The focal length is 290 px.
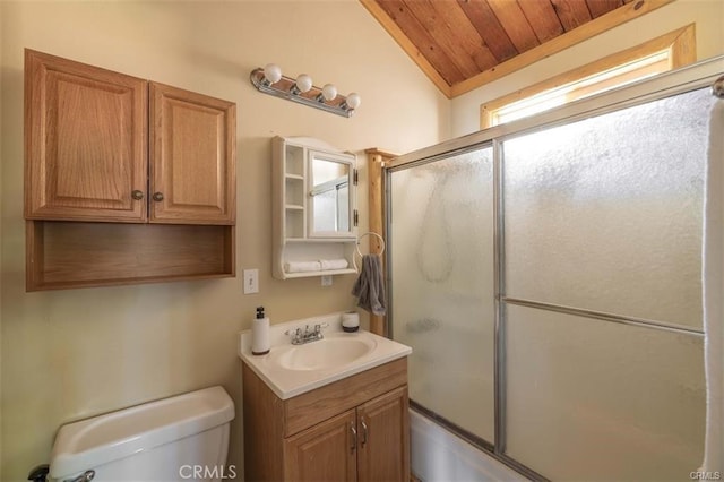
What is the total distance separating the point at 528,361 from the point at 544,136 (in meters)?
1.01

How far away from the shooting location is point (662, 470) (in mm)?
1018

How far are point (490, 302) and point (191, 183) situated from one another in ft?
4.71

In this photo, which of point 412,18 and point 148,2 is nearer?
point 148,2

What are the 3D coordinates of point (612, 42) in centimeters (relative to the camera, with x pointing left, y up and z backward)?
(-141, 112, -165)

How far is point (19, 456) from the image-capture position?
0.98 meters

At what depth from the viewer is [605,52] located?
167 cm

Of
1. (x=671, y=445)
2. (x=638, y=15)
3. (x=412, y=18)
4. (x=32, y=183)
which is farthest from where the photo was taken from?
(x=412, y=18)

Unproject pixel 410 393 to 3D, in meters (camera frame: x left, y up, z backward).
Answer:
(-0.31, -0.98, -1.90)

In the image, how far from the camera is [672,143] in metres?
0.98

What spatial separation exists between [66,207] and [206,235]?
0.47 m

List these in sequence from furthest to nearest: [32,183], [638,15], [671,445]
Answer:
[638,15], [671,445], [32,183]

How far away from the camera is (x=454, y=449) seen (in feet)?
5.05

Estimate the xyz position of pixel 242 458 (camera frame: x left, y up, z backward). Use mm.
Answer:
(558, -1018, -1370)

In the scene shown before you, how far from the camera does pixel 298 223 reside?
4.91ft

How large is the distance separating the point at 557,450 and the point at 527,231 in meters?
0.95

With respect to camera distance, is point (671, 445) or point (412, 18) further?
point (412, 18)

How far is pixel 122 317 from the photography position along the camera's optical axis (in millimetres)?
1128

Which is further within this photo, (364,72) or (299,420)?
(364,72)

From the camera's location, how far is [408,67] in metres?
2.12

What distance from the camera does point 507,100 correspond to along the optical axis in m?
2.08

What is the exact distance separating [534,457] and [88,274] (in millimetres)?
1967

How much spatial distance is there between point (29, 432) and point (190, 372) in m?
0.48
